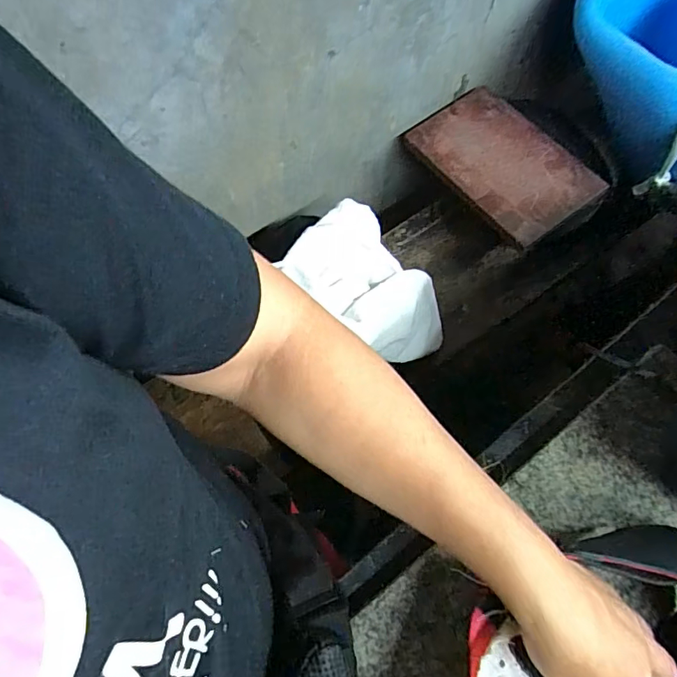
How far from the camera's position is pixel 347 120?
0.73 meters

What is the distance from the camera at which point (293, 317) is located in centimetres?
26.7

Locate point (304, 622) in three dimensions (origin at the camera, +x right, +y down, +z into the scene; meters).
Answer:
(-0.023, 0.187, 0.328)

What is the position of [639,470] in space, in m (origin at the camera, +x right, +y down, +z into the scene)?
(0.255, 0.112, 0.421)

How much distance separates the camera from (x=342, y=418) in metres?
0.27

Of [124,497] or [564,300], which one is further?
[564,300]

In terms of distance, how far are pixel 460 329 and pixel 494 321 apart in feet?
0.18

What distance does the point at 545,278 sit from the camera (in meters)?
0.80

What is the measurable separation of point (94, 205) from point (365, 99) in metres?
0.65

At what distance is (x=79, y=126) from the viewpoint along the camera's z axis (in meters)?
0.16

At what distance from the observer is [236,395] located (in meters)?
0.29

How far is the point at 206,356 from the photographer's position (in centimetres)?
23.1

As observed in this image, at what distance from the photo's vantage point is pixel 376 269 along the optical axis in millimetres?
675

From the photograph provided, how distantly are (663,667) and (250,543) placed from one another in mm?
271

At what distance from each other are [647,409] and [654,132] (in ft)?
1.69

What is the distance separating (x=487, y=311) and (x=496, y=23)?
443 millimetres

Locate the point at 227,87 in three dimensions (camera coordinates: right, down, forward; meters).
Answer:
(-0.127, -0.287, 0.568)

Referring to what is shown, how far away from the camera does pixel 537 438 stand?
451 millimetres

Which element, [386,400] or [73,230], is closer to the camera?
[73,230]

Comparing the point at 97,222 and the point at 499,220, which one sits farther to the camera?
the point at 499,220

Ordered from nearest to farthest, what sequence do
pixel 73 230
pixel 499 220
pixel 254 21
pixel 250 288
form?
1. pixel 73 230
2. pixel 250 288
3. pixel 254 21
4. pixel 499 220

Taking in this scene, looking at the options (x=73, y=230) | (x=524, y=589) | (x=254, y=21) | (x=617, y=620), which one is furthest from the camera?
(x=254, y=21)

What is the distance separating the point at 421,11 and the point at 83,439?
70.9cm
